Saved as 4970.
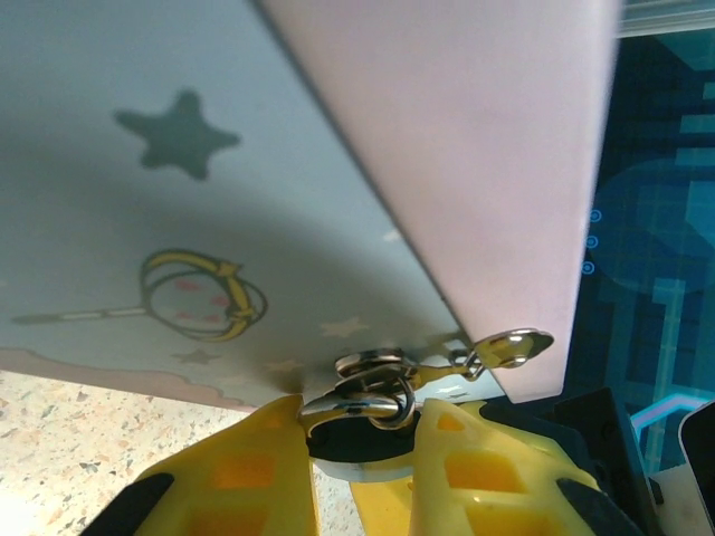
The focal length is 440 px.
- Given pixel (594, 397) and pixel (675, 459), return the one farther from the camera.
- Pixel (675, 459) lies farther out.
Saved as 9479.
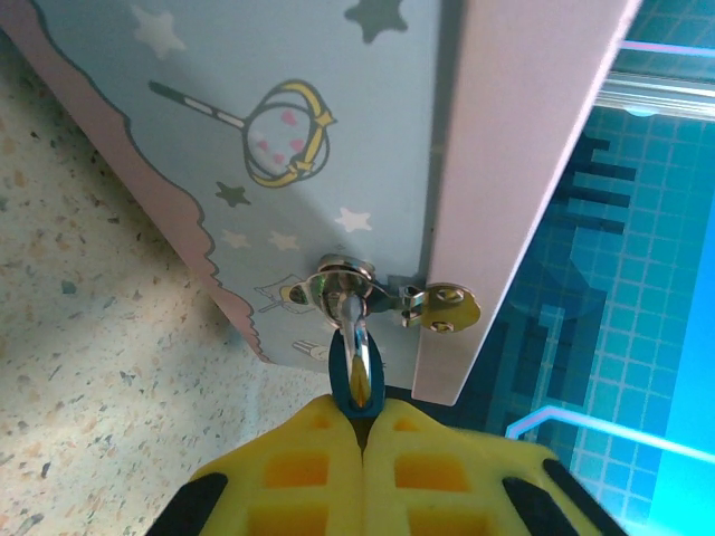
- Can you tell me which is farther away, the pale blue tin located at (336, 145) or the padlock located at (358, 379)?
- That's the padlock.
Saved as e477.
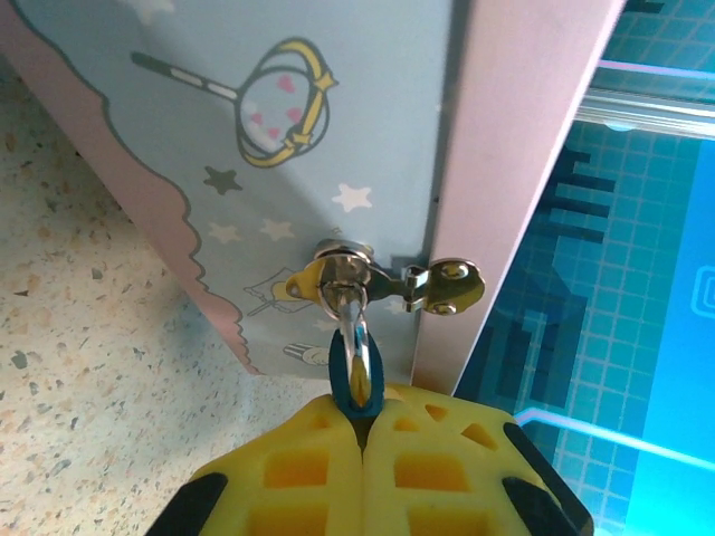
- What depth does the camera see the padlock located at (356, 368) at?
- That's 82 millimeters.
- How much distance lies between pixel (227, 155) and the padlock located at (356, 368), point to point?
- About 44 millimeters.
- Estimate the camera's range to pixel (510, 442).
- Its depth is about 124 millimeters.
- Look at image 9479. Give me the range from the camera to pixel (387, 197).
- Roughly 67 millimeters.
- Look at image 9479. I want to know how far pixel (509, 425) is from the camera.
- Close to 652 millimeters.
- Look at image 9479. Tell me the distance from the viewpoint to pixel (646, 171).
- Looks like 659 millimeters.
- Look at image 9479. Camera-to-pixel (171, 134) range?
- It's 66 millimeters away.
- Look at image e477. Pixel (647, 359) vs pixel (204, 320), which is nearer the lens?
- It's pixel (204, 320).
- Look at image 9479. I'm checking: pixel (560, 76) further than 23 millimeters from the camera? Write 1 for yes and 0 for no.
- 1
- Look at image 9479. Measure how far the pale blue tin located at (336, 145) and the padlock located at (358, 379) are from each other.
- Close to 44 millimeters.
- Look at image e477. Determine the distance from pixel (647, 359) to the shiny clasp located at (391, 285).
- 719 millimeters
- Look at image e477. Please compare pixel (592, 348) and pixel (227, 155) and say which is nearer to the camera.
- Pixel (227, 155) is the nearer one.
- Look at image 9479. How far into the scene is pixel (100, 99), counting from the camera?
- Its depth is about 63 millimeters.
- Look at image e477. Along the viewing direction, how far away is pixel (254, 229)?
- I'd say 85 millimeters.
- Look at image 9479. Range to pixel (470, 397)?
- Depth: 668 millimeters.
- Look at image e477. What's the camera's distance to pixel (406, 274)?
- I'd say 84 millimeters.
